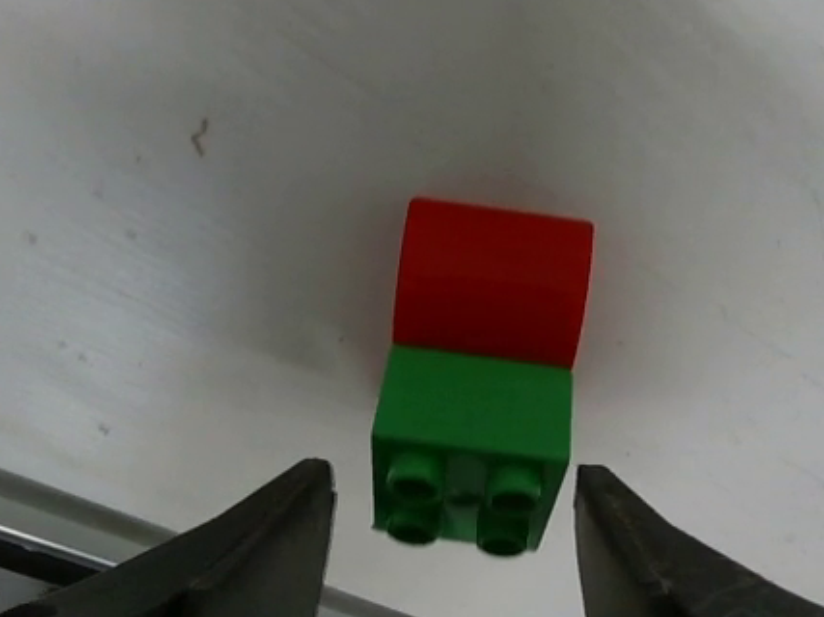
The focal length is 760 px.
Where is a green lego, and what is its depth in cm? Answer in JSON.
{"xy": [473, 427], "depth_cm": 12.0}
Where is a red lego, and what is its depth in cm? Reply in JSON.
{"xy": [494, 280], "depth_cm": 12.2}
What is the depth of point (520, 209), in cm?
12.9
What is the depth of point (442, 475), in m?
0.121
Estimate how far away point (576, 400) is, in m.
0.169
